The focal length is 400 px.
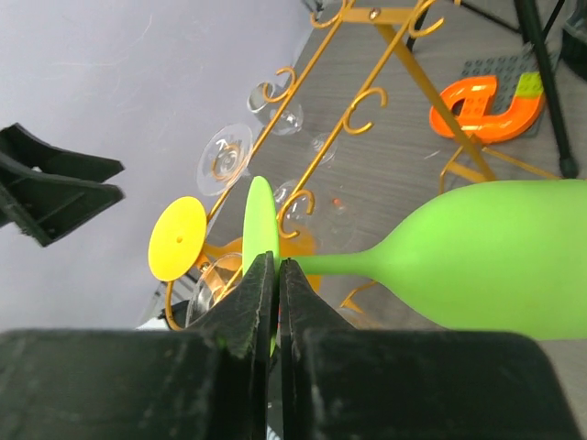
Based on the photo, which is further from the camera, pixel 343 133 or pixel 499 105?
pixel 343 133

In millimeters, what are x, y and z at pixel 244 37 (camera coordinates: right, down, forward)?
(-112, -414, 894)

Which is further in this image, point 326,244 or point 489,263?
point 326,244

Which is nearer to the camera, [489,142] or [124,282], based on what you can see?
[489,142]

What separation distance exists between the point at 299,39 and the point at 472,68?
1.686ft

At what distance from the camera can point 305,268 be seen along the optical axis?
16.7cm

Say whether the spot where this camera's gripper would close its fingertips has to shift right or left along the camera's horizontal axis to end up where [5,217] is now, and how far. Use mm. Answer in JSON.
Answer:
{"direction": "left", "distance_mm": 270}

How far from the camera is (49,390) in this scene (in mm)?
31

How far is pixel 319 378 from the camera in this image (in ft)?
0.107

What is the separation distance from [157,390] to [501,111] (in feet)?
2.025

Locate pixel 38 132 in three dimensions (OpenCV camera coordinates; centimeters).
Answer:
(-45.0, -15.4, 68.3)

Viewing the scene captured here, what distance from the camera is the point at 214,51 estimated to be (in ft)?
2.809

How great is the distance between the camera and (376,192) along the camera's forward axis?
642mm

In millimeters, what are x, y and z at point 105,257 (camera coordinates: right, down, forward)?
(-397, 78, 822)

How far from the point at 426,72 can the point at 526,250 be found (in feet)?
1.922

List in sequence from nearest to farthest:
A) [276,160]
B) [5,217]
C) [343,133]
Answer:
[5,217]
[343,133]
[276,160]

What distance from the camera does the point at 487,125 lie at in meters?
0.536

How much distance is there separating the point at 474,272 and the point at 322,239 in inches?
20.34

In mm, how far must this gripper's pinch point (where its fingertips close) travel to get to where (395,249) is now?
57

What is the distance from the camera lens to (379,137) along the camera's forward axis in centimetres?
68.1

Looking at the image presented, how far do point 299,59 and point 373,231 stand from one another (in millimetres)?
503

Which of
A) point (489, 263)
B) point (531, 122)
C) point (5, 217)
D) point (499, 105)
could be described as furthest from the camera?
point (499, 105)

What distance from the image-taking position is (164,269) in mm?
333

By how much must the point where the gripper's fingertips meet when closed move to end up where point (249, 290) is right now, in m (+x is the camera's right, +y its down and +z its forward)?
(-0.005, 0.002, -0.042)

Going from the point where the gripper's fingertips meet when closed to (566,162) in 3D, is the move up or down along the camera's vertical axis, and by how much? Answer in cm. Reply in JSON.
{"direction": "up", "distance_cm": 8.4}

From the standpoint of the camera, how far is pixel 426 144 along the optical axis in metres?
0.618

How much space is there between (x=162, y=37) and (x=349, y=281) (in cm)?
59.7
